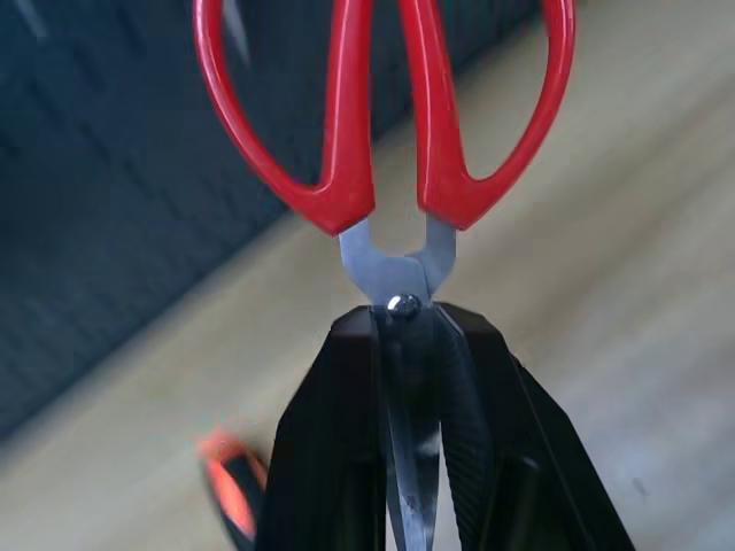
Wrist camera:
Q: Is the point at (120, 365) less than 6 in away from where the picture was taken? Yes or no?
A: No
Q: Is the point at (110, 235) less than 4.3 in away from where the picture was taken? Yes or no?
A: No
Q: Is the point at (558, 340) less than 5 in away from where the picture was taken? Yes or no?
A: No
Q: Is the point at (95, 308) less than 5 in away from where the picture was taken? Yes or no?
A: No
